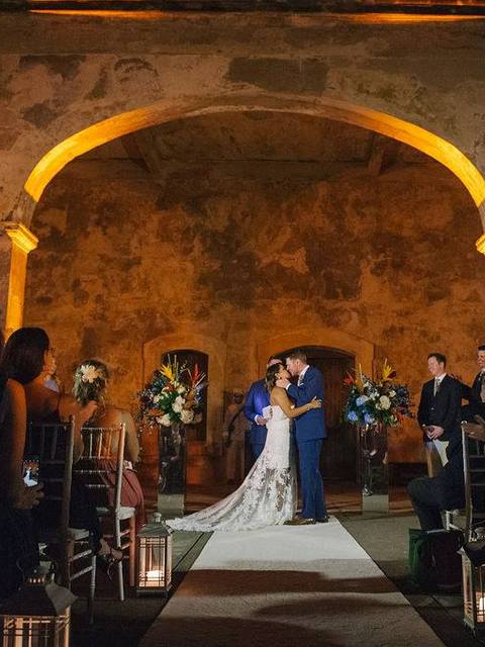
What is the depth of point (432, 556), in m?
3.646
